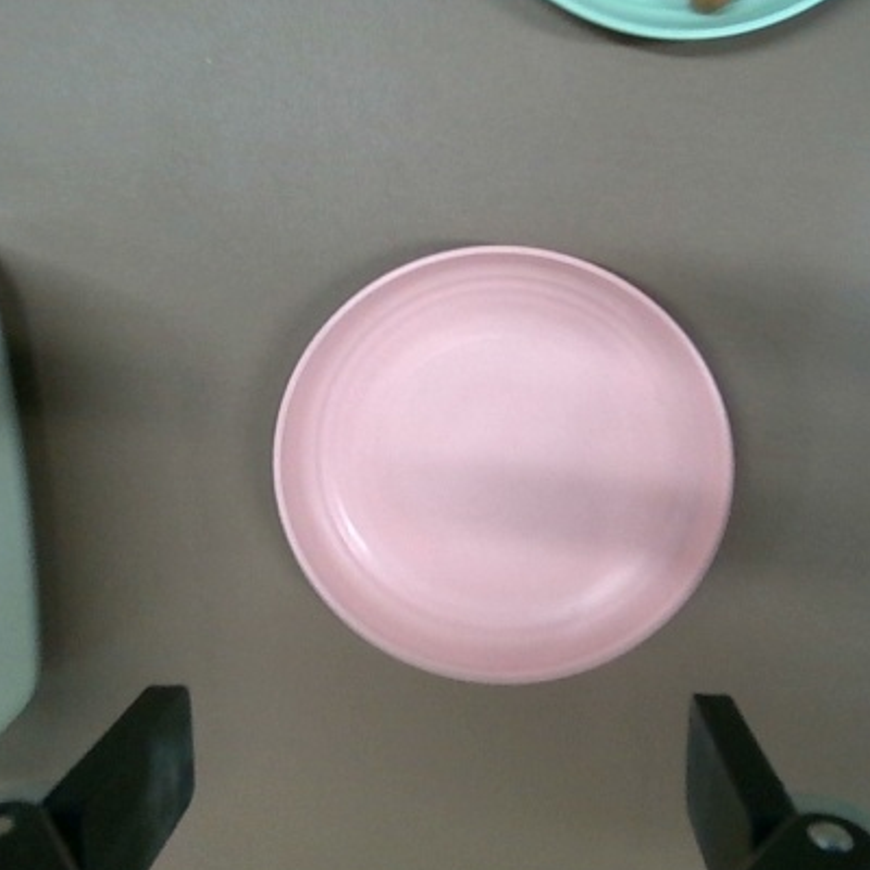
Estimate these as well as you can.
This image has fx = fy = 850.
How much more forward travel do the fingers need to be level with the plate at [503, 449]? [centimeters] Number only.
22.8

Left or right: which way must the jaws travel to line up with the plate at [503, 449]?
right

